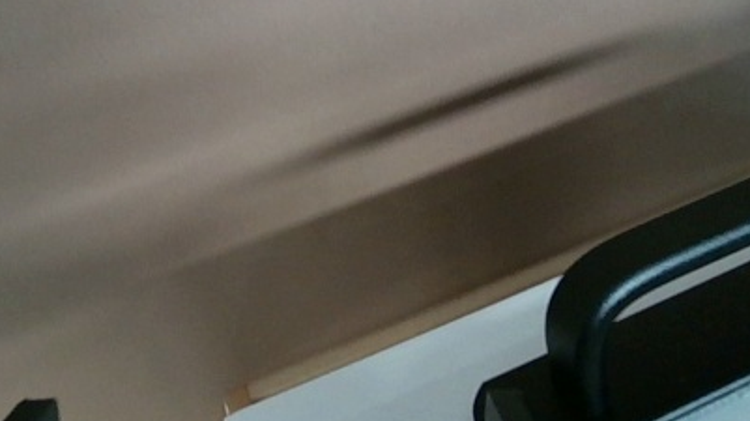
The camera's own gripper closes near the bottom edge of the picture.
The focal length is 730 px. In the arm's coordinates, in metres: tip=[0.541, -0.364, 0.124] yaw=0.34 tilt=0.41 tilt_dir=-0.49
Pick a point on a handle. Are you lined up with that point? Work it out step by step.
Handle: at (657, 253)
Where the gripper would land: (201, 176)
Offset right in the picture ≈ 0.092 m
Offset up in the picture ≈ 0.027 m, after correcting for the viewing angle (in raw pixels, the point is below the landing spot)
Picture right, in the arm's axes = (cos(yaw), sin(yaw)) = (cos(0.34), sin(0.34)) = (0.943, 0.333)
Picture up, in the arm's axes = (-sin(yaw), cos(yaw)) = (-0.333, 0.943)
Move = offset right × picture right + offset up × picture up = 0.092 × (0.943, 0.333) + 0.027 × (-0.333, 0.943) = (0.078, 0.056) m
New position = tip + move = (0.541, -0.364) + (0.078, 0.056) = (0.619, -0.308) m
Length of the move = √(0.078² + 0.056²) = 0.096 m
Lined up (within 0.02 m)? 0.096 ≥ 0.02, so no
